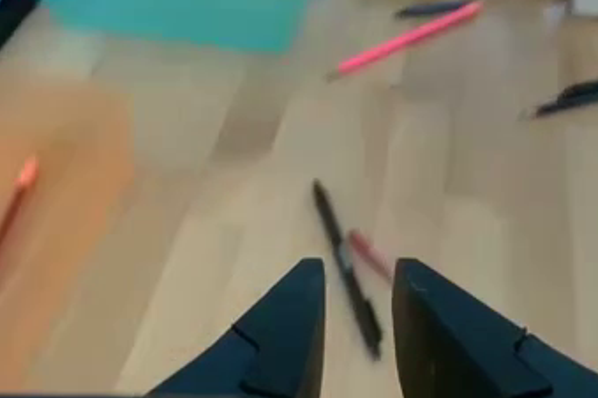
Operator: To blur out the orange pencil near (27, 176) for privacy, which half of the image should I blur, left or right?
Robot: left
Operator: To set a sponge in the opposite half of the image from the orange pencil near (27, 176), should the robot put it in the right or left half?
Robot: right
